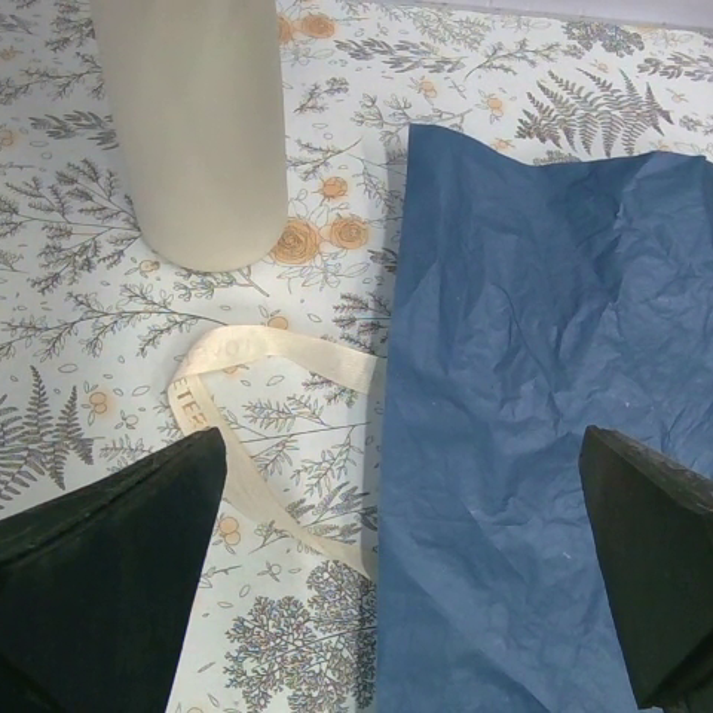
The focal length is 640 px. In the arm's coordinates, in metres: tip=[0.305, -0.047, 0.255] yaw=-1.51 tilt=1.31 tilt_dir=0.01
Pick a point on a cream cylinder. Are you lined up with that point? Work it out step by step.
Cream cylinder: at (190, 51)
Where the gripper would land, going straight down: (325, 570)
Offset right in the picture ≈ -0.080 m
Offset up in the picture ≈ 0.185 m
Picture right, in the arm's axes = (cos(yaw), sin(yaw)) = (cos(-1.51), sin(-1.51)) = (0.061, -0.998)
Picture up, in the arm's axes = (-sin(yaw), cos(yaw)) = (0.998, 0.061)
Move = offset right · picture right + offset up · picture up = -0.080 · (0.061, -0.998) + 0.185 · (0.998, 0.061) = (0.180, 0.091) m
Target = tip + move = (0.305, -0.047) + (0.180, 0.091) = (0.485, 0.044) m
Distance to move = √(0.180² + 0.091²) = 0.202 m
Lined up (within 0.02 m)? 0.202 ≥ 0.02, so no
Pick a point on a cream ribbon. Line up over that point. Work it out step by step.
Cream ribbon: at (233, 345)
Where the gripper would land, going straight down: (325, 570)
Offset right in the picture ≈ -0.064 m
Offset up in the picture ≈ 0.125 m
Picture right, in the arm's axes = (cos(yaw), sin(yaw)) = (cos(-1.51), sin(-1.51)) = (0.061, -0.998)
Picture up, in the arm's axes = (-sin(yaw), cos(yaw)) = (0.998, 0.061)
Move = offset right · picture right + offset up · picture up = -0.064 · (0.061, -0.998) + 0.125 · (0.998, 0.061) = (0.121, 0.071) m
Target = tip + move = (0.305, -0.047) + (0.121, 0.071) = (0.426, 0.024) m
Distance to move = √(0.121² + 0.071²) = 0.140 m
Lined up already (within 0.02 m)? 0.140 ≥ 0.02, so no
